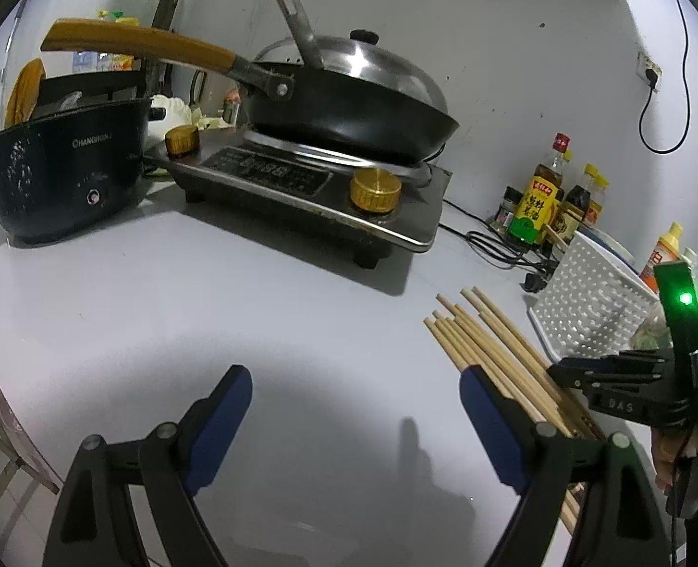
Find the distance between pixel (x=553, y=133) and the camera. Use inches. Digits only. 19.2
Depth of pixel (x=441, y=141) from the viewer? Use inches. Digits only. 13.4
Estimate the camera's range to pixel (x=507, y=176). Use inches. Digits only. 22.5
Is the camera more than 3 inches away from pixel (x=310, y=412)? yes
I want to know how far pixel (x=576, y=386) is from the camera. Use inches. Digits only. 6.9
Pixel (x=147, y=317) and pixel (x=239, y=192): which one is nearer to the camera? pixel (x=147, y=317)
